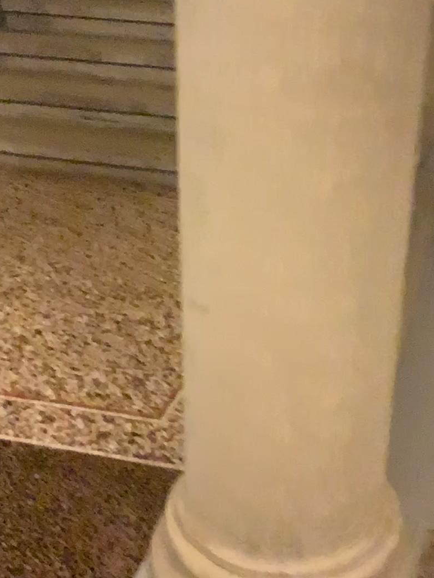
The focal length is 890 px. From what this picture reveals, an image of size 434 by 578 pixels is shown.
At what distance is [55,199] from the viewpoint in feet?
12.8

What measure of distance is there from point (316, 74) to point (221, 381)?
21.1 inches

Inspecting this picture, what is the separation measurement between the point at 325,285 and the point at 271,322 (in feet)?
0.35

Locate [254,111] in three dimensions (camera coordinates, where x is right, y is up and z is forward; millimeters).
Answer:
(53, 252, 1245)

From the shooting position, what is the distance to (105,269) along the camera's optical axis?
10.7 ft

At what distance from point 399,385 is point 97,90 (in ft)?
8.27

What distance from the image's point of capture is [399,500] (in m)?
2.04

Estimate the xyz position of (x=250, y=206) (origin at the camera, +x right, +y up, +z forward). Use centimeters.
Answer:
(5, 12, 131)

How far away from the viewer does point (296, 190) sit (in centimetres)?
127

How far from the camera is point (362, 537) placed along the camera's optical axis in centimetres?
158

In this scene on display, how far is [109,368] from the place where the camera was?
262 cm

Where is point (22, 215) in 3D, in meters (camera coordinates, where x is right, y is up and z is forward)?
(-0.81, 0.31, 3.75)

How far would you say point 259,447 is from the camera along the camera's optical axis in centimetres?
148

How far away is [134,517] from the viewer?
2.03 meters

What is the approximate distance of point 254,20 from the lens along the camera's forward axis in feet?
3.90
